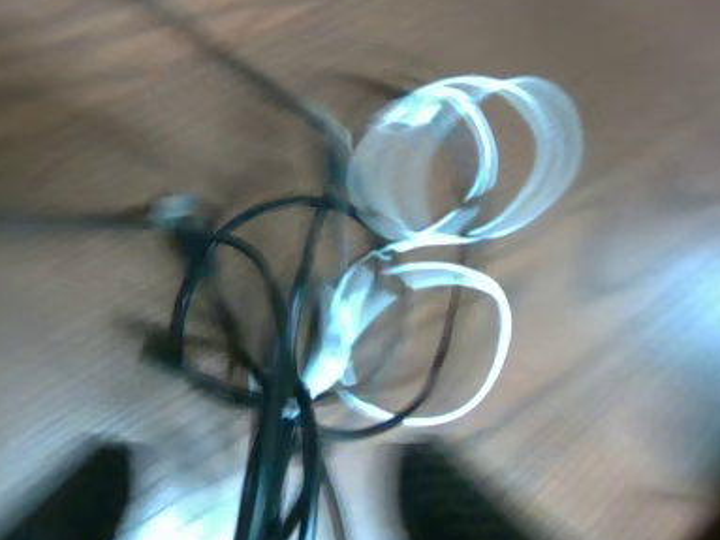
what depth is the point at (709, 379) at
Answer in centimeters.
42

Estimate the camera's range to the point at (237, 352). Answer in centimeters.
27

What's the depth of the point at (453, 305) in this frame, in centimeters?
33

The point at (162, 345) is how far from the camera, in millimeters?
257

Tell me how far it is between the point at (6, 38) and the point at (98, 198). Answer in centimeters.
8

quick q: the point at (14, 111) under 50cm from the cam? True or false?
True.

